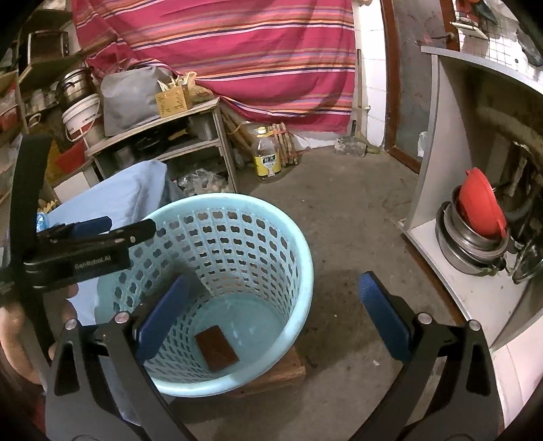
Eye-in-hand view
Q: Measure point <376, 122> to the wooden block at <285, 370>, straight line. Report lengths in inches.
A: Between point <376, 122> and the wooden block at <285, 370>, the distance is 67.4 in.
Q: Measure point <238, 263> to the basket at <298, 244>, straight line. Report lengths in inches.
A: Between point <238, 263> and the basket at <298, 244>, the distance is 6.8 in.
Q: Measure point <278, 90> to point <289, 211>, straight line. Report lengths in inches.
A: Between point <278, 90> and point <289, 211>, the distance is 31.4 in.
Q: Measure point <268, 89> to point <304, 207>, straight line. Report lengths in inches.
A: Between point <268, 89> and point <304, 207>, the distance is 31.3 in.
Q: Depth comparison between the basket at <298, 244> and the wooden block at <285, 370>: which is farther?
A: For the basket at <298, 244> versus the wooden block at <285, 370>, the deeper object is the wooden block.
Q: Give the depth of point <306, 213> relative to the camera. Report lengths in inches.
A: The camera is separated from point <306, 213> by 40.8 in.
